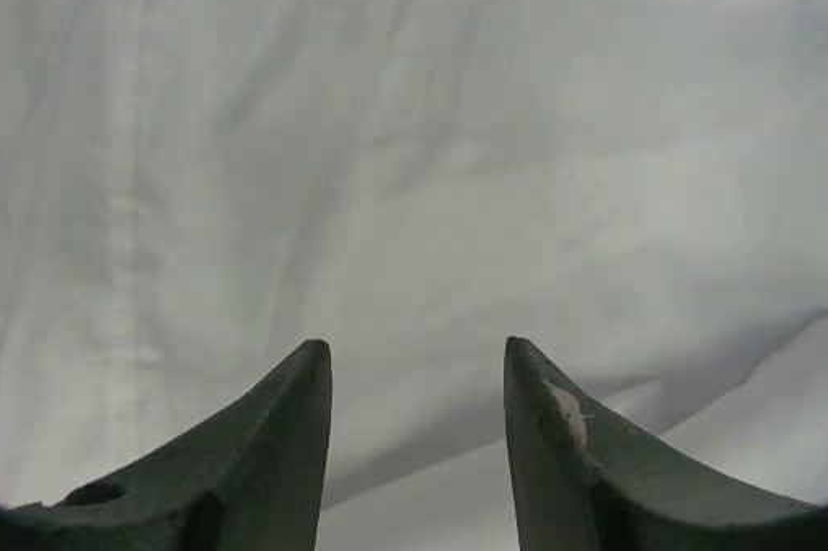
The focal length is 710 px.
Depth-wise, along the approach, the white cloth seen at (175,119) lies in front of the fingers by 7 cm.
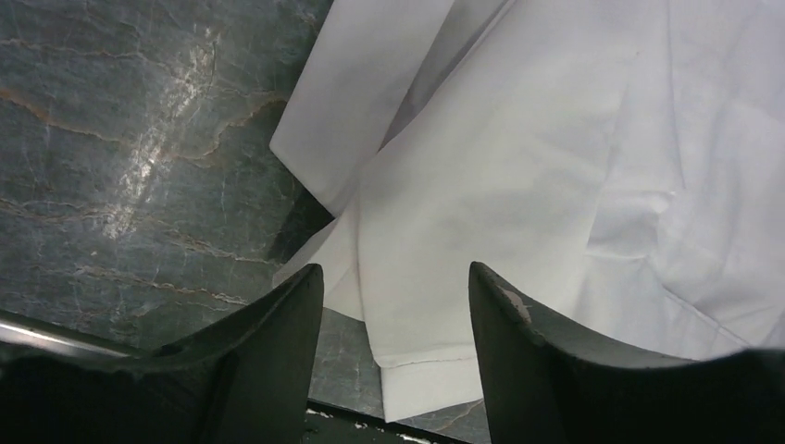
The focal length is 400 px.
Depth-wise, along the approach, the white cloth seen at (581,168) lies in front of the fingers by 8 cm.
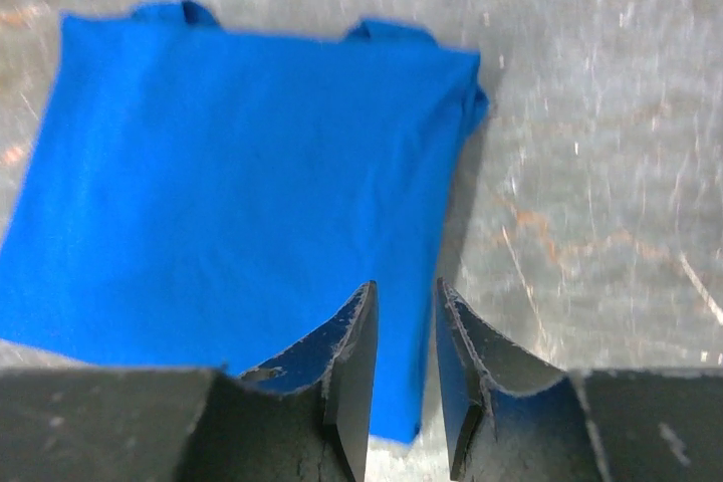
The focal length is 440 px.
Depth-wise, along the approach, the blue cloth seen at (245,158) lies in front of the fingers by 11 cm.
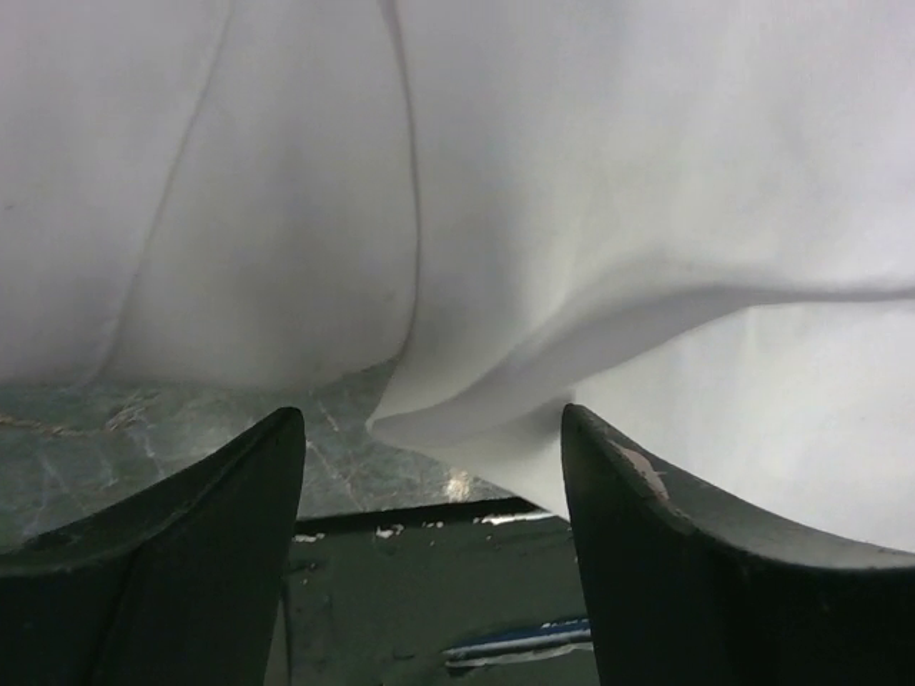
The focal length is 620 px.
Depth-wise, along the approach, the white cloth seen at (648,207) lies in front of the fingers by 5 cm.
